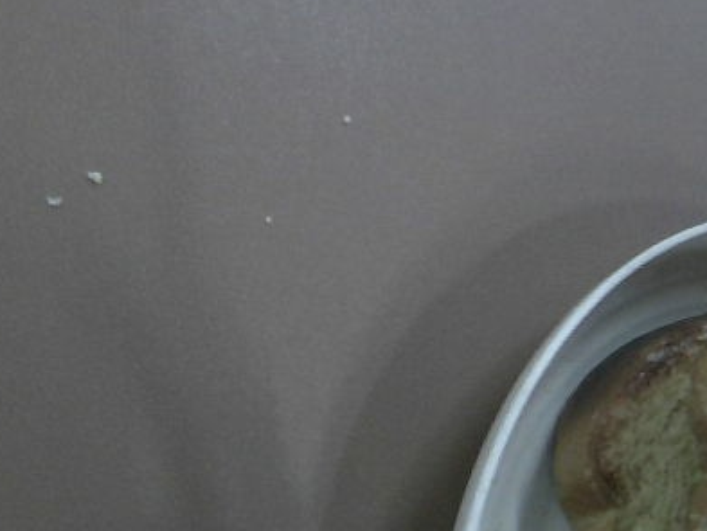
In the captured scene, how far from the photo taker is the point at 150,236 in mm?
166

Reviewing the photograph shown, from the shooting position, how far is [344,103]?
0.615ft

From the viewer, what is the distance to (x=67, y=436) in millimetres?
154

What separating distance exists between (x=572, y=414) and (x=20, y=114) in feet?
0.42

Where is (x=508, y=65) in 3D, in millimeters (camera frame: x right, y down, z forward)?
(39, -50, 207)

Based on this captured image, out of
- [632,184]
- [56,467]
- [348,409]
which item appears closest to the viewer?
[56,467]

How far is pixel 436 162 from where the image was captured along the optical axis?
0.636 feet

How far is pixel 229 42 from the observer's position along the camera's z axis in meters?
0.18

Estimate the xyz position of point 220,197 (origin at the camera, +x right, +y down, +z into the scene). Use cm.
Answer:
(-2.7, -1.4, 17.3)

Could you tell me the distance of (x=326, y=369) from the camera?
0.17 meters

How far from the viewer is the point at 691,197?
223mm

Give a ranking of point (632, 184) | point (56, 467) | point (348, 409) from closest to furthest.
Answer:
point (56, 467) < point (348, 409) < point (632, 184)

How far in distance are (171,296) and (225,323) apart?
1.2cm

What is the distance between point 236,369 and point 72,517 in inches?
1.55

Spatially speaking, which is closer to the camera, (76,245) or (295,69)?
(76,245)

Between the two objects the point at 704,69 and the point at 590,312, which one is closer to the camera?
the point at 590,312

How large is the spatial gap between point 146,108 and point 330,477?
8.4 centimetres

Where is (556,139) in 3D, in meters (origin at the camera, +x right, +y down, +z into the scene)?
(0.051, -0.032, 0.209)

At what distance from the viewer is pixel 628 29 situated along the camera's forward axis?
0.22 metres

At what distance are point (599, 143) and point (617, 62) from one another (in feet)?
0.08

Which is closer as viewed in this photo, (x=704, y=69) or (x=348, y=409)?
(x=348, y=409)

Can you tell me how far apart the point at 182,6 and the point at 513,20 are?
0.275ft

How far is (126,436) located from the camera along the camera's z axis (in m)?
0.16
